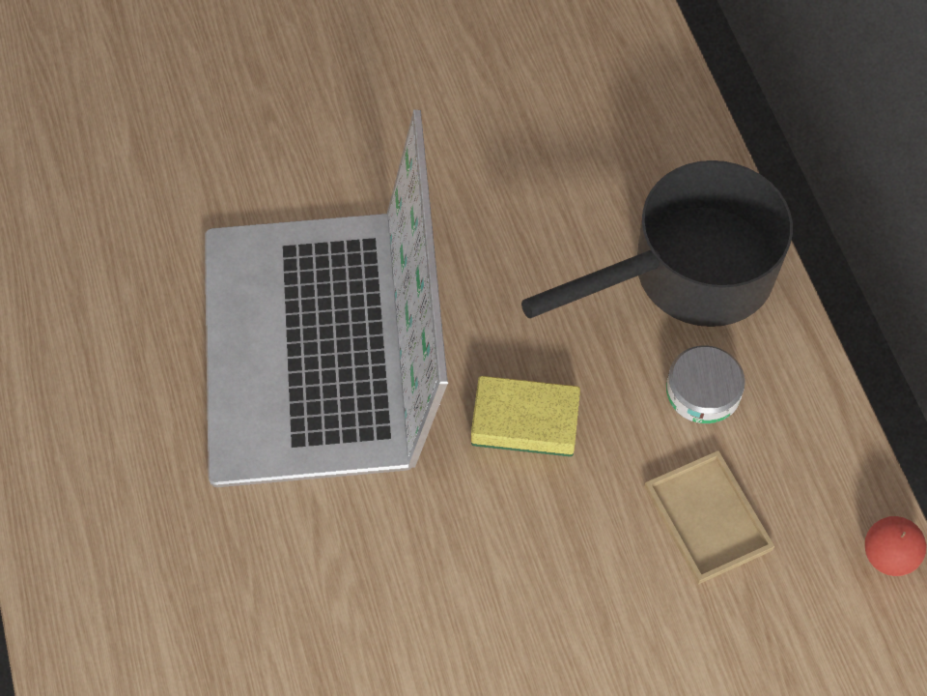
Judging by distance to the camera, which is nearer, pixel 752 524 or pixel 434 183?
pixel 752 524

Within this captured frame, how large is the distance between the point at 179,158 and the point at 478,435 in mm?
540

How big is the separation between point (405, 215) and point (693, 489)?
1.447ft

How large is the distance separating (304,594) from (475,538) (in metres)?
0.193

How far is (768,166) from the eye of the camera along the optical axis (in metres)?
2.655

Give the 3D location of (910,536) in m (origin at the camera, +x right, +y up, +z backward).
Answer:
(0.464, -0.195, -1.564)

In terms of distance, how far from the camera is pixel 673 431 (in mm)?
1685

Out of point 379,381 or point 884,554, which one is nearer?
point 884,554

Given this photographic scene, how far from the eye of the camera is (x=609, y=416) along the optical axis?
1.695 meters

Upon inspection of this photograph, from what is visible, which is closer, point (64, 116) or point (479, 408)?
point (479, 408)

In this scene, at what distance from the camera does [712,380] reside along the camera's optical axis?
1.676 m

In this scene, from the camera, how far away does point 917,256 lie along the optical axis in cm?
229.1

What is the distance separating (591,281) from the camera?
5.411ft

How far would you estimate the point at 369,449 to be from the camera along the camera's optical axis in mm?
1666

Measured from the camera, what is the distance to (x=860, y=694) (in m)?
1.545

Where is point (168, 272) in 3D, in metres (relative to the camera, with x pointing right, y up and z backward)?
(-0.351, 0.090, -1.789)

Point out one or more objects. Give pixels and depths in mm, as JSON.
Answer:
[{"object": "pot", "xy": [701, 244], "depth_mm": 1795}, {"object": "can", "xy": [705, 384], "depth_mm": 1673}]

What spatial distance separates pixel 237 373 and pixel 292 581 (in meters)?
0.254
